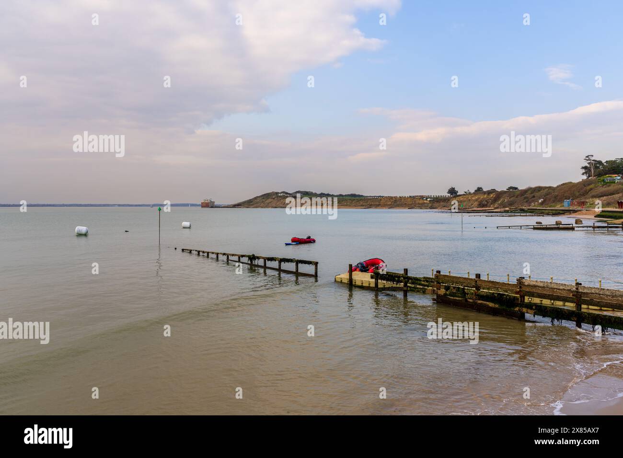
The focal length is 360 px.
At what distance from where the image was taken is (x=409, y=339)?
1878 cm

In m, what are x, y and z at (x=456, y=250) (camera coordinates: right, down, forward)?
(25.39, 3.82, 62.19)

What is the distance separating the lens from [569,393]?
1241 cm

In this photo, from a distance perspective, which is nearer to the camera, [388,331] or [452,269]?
[388,331]

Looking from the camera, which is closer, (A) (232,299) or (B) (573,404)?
(B) (573,404)

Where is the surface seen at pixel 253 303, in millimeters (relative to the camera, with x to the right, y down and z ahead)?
(-4518, 5820, 27547)

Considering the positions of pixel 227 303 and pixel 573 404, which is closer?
pixel 573 404

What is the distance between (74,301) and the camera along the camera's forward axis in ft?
91.9

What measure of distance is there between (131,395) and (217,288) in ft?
66.3

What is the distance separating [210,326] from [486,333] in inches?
627

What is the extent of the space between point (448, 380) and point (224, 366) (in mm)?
9378

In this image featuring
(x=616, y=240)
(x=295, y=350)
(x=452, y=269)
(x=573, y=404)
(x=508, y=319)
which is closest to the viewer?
(x=573, y=404)

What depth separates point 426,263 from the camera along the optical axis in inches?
1885

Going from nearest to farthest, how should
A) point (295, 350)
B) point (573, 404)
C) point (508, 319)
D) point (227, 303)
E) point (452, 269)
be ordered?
point (573, 404) → point (295, 350) → point (508, 319) → point (227, 303) → point (452, 269)

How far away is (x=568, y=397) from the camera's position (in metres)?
12.1

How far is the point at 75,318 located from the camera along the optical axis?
926 inches

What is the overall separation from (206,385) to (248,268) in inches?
1261

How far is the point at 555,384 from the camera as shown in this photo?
517 inches

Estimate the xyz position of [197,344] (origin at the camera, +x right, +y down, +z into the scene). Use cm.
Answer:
(-597, 605, 1855)

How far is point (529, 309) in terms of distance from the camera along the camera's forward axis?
20.8 meters

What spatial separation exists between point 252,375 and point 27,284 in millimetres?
32487

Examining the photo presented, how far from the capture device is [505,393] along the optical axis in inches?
493
